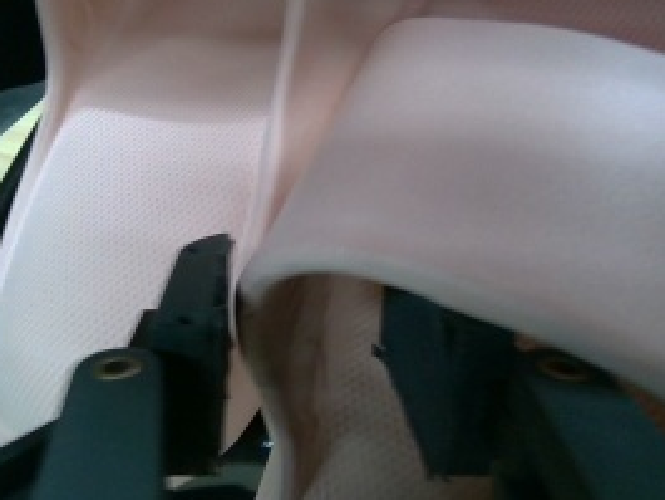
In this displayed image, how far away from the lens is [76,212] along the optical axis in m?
0.15

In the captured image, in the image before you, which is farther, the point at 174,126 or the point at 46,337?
the point at 174,126

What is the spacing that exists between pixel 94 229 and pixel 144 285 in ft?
0.08

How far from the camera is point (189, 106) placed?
0.16 metres

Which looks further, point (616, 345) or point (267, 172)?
point (267, 172)

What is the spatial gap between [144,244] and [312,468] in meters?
0.08

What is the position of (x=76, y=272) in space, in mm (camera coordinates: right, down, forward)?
(-70, 6, 141)

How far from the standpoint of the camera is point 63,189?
0.15 m

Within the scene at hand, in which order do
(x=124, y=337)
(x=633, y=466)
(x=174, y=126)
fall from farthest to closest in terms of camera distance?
(x=174, y=126), (x=124, y=337), (x=633, y=466)

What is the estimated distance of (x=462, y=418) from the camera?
3.10 inches

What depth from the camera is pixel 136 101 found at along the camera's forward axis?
16.6 centimetres

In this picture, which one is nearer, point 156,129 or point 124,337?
point 124,337

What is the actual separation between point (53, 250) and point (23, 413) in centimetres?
4.5

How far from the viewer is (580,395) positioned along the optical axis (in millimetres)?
70

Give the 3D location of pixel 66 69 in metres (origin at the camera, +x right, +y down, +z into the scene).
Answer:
(-0.087, -0.059, 0.167)

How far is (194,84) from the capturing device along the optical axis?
168 millimetres

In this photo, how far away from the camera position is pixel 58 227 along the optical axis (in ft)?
0.49

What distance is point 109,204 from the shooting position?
0.15m

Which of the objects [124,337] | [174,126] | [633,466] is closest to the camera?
[633,466]

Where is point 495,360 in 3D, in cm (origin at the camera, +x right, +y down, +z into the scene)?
(2.2, 1.5, 7.7)

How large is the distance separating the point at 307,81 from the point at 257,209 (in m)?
0.04

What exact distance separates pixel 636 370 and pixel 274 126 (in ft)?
0.33
